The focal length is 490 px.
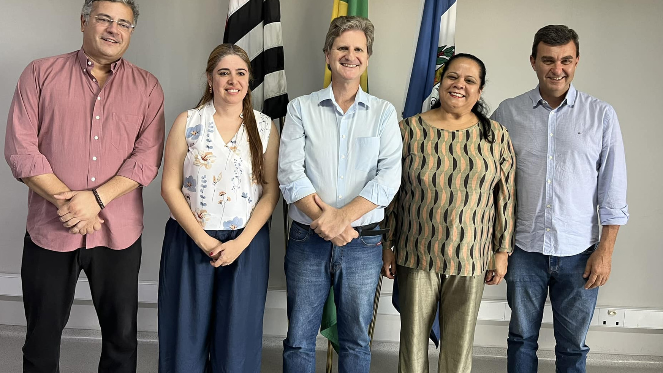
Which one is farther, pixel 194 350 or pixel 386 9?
pixel 386 9

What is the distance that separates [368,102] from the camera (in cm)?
210

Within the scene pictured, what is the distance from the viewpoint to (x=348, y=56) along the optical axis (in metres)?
2.03

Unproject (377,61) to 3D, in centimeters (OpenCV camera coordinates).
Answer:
(27, -75, 292)

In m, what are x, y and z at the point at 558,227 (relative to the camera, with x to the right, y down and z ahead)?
(1.02, 0.18, 2.19)

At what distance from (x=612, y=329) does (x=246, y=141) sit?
2.61 metres

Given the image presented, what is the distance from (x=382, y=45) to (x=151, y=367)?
2.29 m

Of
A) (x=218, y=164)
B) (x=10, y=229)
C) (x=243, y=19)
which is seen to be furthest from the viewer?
(x=10, y=229)

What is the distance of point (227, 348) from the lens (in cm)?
206

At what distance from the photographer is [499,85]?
2.94 meters

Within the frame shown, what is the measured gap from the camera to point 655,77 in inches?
114

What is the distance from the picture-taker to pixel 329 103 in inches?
83.3

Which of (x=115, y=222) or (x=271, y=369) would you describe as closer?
(x=115, y=222)

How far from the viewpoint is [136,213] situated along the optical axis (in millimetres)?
2255

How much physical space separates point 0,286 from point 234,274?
195 cm

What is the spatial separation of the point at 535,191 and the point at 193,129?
1538 mm

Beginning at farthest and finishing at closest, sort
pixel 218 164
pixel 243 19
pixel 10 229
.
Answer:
pixel 10 229 > pixel 243 19 > pixel 218 164

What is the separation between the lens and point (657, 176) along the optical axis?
2966 millimetres

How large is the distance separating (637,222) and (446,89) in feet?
5.84

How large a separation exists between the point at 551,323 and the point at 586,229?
3.58 feet

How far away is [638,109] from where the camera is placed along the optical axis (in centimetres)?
292

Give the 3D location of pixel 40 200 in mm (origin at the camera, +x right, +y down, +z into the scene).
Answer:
(-1264, 59, 2144)

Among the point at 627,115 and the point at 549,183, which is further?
the point at 627,115
